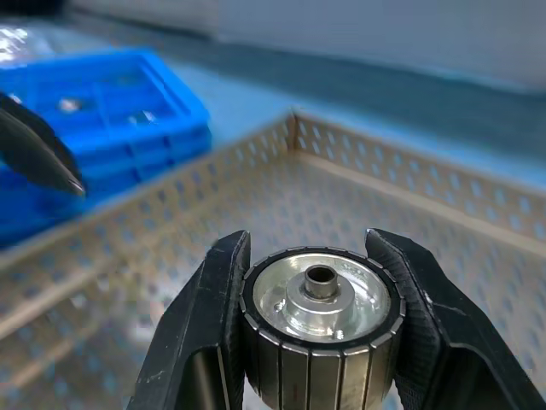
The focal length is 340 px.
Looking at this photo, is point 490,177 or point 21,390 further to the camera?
point 490,177

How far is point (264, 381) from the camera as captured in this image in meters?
0.068

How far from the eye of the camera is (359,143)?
0.933 ft

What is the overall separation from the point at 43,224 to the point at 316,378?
0.734 feet

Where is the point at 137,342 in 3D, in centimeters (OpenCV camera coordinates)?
(-6.8, 7.1, 17.2)

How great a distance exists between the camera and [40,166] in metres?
0.131

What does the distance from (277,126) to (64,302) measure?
0.657 ft

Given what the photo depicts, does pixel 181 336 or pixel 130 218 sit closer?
pixel 181 336

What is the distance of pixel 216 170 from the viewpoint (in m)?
0.251

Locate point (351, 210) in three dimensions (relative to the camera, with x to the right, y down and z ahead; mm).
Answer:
(62, 3, 258)

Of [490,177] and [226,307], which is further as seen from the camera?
[490,177]

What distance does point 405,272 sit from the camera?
2.88 inches

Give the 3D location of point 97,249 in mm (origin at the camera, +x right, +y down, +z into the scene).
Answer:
(-102, 26, 198)

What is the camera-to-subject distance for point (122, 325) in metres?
0.179

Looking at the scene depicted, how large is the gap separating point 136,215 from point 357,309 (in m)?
0.173

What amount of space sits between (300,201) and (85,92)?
10.64 inches

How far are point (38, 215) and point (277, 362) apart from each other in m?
0.215

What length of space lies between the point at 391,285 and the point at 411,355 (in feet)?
0.047

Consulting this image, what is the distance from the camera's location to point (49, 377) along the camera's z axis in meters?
0.157

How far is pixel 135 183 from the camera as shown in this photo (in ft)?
0.782

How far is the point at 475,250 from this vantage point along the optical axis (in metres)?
0.225

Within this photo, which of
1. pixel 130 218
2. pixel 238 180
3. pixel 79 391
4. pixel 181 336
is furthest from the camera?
pixel 238 180

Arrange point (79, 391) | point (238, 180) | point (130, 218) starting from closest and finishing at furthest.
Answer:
point (79, 391) → point (130, 218) → point (238, 180)
